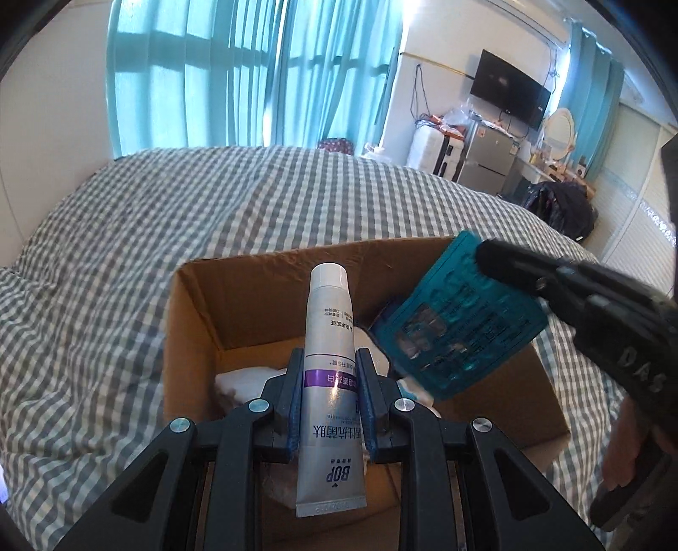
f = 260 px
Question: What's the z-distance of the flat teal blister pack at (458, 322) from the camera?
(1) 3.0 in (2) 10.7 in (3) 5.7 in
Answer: (3) 5.7 in

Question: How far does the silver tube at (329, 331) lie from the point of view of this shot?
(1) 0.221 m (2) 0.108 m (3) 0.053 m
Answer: (2) 0.108 m

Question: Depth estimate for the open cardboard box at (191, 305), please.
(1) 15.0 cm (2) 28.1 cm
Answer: (1) 15.0 cm

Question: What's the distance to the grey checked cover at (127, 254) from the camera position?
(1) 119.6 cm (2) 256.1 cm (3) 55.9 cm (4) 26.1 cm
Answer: (4) 26.1 cm

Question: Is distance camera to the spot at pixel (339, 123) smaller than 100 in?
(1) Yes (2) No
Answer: (1) Yes

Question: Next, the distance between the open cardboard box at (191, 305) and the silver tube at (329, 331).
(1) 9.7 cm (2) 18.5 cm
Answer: (1) 9.7 cm

